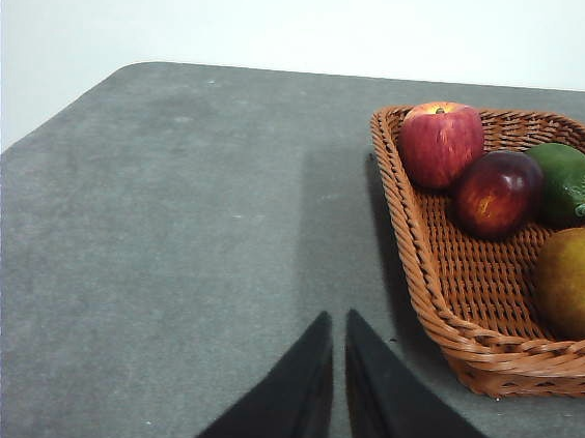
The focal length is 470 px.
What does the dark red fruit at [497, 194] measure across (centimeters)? 6.9 cm
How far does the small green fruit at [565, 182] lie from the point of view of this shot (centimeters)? 34.3 cm
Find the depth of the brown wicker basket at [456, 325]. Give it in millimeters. 202 mm
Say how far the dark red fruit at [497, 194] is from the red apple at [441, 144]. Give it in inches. 2.6 in
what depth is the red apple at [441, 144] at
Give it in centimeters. 36.5 cm
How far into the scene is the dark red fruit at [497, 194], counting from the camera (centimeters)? 32.1 cm
